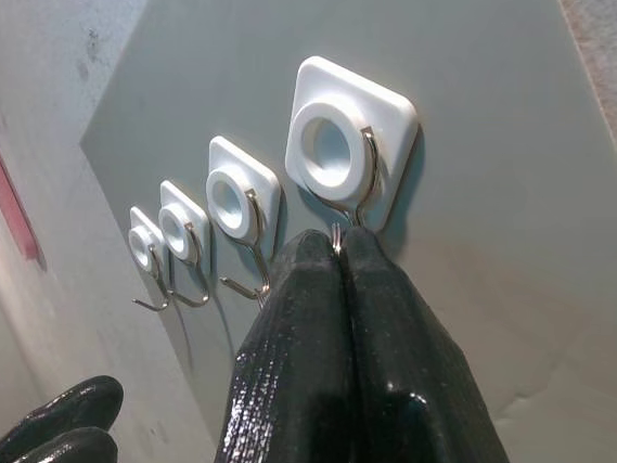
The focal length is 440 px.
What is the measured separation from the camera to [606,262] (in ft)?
0.29

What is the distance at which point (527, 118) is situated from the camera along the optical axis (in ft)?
0.30

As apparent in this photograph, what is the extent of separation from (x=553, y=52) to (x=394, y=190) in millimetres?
48

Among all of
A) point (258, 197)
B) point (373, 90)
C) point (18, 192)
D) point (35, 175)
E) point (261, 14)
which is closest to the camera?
point (373, 90)

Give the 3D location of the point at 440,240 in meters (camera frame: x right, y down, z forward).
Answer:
(0.034, 0.002, 0.115)

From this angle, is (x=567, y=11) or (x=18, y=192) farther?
(x=18, y=192)

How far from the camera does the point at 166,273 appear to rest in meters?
0.27

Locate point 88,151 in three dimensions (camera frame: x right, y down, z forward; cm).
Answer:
(-15.1, -5.5, 29.9)

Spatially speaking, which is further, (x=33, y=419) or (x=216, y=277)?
(x=216, y=277)

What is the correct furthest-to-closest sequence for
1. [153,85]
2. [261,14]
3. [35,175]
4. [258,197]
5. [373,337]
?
[35,175], [153,85], [258,197], [261,14], [373,337]

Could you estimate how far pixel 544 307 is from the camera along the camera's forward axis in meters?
0.10

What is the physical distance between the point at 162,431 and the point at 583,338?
44.9cm

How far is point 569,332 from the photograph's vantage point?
0.328 ft

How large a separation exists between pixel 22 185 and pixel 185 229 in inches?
19.08

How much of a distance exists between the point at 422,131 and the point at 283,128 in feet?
0.17

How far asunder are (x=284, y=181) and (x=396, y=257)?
49 mm

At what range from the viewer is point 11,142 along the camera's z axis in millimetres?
518

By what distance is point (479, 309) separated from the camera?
114mm

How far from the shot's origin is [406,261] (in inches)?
4.98

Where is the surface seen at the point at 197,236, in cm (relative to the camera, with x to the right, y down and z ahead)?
(-5.3, 0.3, 21.0)

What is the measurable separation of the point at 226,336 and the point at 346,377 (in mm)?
195

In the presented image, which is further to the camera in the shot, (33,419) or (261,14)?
(33,419)

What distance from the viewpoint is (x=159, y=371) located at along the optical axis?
38.1cm
